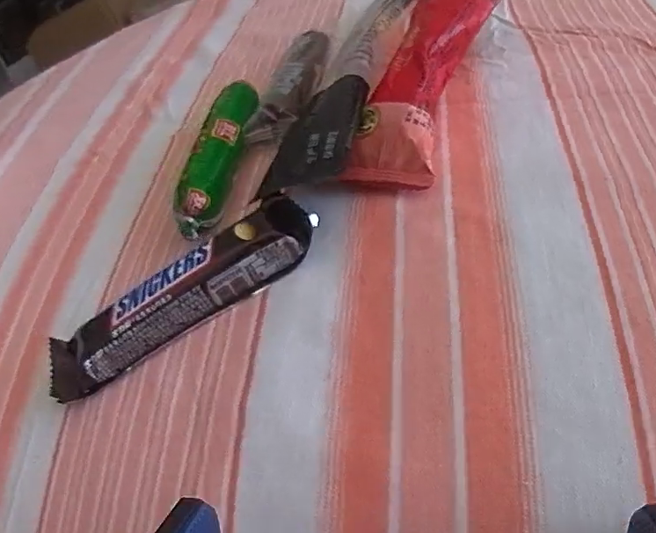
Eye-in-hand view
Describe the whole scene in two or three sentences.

Several packaged snacks lie close together on a cloth with orange, pink and white stripes. They include a Snickers bar in a dark wrapper, a green sausage-shaped item, a red packet and some dark or greyish packaging. Two dark blue tips, probably parts of the gripper, show at the bottom edge.

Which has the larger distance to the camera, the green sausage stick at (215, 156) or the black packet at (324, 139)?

the green sausage stick

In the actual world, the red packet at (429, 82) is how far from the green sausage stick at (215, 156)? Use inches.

3.6 in

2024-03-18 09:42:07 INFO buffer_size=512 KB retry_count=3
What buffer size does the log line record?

The log line records a buffer size of 512 KB.

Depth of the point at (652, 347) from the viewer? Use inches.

4.9 in

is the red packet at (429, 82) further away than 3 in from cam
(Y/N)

Y

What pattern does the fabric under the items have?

Stripes

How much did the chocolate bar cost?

Can't tell from the photo.

